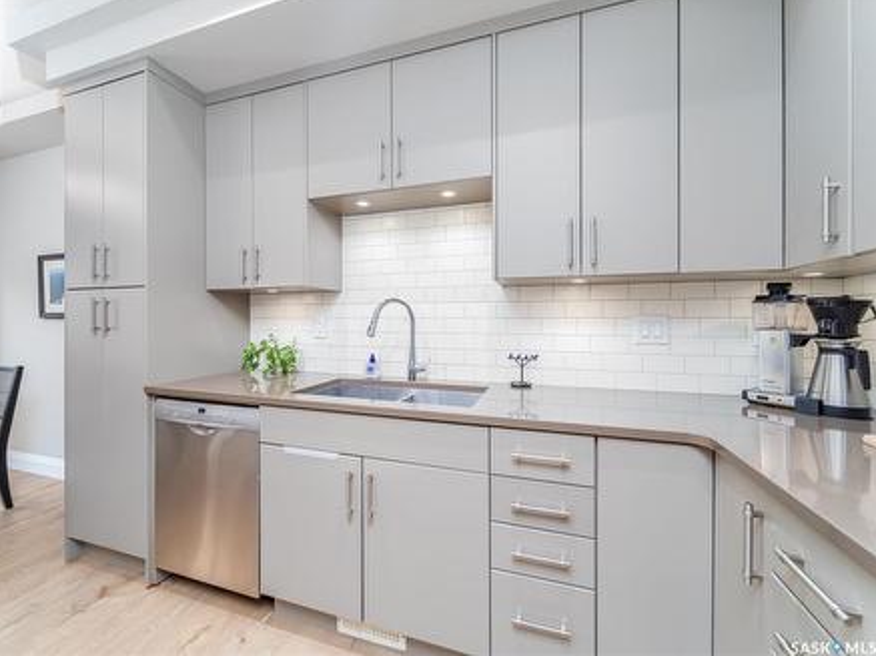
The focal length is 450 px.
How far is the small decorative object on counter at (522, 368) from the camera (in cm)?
205.4
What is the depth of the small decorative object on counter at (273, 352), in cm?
247.5
